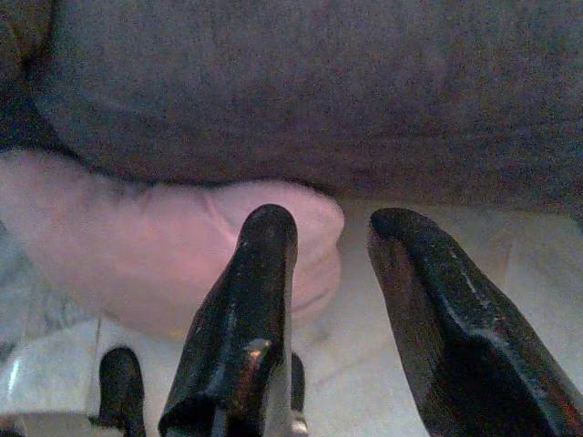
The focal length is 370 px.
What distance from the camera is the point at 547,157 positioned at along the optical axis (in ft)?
0.947

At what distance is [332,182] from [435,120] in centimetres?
11.1

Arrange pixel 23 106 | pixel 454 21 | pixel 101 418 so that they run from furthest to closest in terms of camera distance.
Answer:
1. pixel 101 418
2. pixel 23 106
3. pixel 454 21

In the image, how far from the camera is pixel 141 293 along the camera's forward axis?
439mm

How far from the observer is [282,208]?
9.7 cm

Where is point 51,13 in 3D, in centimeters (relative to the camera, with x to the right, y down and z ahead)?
(-17.2, -14.6, 26.0)

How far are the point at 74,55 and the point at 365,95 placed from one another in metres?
0.214

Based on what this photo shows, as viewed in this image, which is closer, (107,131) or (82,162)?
(107,131)

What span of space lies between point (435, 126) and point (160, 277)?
32.0 centimetres

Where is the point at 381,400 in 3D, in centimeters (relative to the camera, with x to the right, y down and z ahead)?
(15.2, 31.0, 61.2)

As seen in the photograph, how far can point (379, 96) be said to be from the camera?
0.848 ft

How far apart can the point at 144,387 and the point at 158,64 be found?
23.06 inches

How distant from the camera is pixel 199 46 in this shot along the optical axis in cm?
25.4

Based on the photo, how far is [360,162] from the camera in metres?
0.309

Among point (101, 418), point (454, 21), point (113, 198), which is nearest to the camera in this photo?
point (454, 21)

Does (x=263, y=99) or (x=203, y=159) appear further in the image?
(x=203, y=159)

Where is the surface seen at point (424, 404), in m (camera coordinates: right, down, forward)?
(0.026, 0.037, 0.071)

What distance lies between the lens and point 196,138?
0.302 metres

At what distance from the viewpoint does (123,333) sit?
665 millimetres

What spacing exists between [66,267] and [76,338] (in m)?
0.304

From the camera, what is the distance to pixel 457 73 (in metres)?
0.248

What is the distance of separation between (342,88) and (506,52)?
0.111 metres

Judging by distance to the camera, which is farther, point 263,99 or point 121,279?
point 121,279
